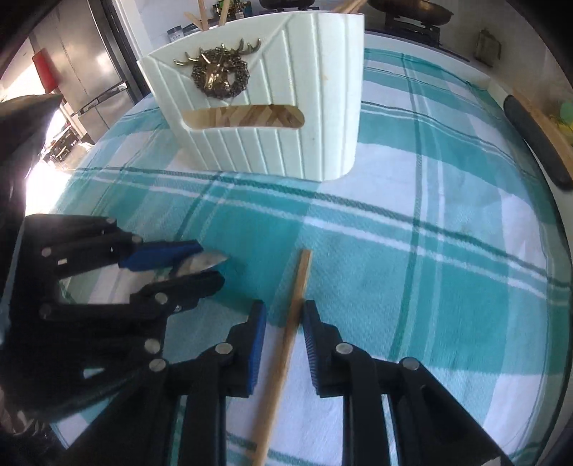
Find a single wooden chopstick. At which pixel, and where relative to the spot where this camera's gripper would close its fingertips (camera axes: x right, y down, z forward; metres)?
[304, 272], offset (0.012, -0.022, 0.004)

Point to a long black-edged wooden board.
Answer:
(533, 132)

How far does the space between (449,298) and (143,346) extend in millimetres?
172

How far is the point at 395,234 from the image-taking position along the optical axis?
0.137m

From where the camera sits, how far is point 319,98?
0.101 m

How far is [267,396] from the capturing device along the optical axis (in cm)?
10.4

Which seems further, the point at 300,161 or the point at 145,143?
the point at 145,143

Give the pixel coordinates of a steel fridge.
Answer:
[82, 60]

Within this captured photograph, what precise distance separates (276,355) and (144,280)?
11.5 cm

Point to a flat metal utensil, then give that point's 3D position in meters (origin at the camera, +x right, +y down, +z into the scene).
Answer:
(207, 259), at (-0.048, 0.007, 0.136)

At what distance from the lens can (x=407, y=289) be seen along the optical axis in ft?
0.394

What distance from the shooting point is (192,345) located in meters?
0.122

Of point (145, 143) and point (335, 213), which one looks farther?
point (145, 143)

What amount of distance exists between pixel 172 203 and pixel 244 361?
0.157 metres

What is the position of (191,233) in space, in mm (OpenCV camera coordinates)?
(-70, -11, 160)

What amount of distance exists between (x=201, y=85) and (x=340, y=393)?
177 millimetres

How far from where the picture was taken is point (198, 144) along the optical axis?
160mm

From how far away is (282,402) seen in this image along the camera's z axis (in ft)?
0.334

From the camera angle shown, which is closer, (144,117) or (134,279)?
(134,279)

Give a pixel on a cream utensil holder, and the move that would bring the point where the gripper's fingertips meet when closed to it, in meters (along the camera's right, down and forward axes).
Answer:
(315, 136), offset (0.020, -0.107, -0.003)

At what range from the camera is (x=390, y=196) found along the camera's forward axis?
15.0 centimetres

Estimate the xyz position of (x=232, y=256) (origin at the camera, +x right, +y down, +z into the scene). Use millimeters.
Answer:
(-34, 6, 146)
